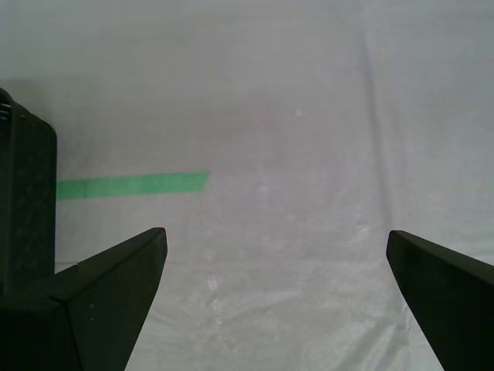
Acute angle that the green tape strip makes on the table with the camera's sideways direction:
3°
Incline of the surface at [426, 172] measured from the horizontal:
0°
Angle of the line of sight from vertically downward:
10°
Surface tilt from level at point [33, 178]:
86°
